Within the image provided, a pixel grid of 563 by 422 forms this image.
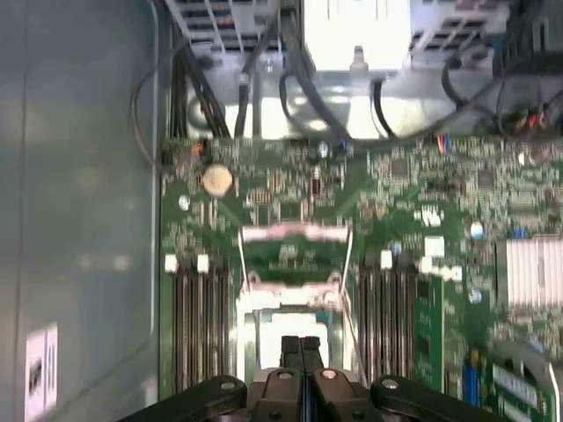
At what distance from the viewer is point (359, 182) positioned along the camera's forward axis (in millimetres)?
235

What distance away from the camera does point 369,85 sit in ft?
0.822

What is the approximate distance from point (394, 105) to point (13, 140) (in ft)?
0.736

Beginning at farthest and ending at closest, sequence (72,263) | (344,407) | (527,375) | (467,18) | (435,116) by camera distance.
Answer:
1. (435,116)
2. (467,18)
3. (527,375)
4. (72,263)
5. (344,407)

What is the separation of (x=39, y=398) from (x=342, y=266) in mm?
171

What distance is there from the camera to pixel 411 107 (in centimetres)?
24.9

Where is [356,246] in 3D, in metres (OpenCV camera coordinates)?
(0.052, 0.021, 0.233)

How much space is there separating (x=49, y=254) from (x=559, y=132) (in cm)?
30.0

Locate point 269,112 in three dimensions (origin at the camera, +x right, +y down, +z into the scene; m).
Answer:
(-0.007, -0.074, 0.253)

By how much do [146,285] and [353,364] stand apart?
0.143 metres

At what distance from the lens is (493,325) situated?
229 millimetres

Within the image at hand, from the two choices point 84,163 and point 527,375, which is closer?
point 84,163

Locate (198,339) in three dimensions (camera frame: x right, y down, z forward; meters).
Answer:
(-0.054, 0.083, 0.232)

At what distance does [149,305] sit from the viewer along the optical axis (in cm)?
22.6

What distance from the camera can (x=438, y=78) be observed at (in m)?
0.251

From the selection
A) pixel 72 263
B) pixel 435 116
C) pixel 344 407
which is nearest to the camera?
pixel 344 407

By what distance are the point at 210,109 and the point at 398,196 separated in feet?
0.475

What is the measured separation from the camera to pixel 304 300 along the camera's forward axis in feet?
0.744

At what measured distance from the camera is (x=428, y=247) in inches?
9.14

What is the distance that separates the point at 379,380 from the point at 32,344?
119 mm

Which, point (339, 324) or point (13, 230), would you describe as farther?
point (339, 324)

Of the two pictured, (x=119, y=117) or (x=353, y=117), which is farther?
(x=353, y=117)

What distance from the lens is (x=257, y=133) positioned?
253mm
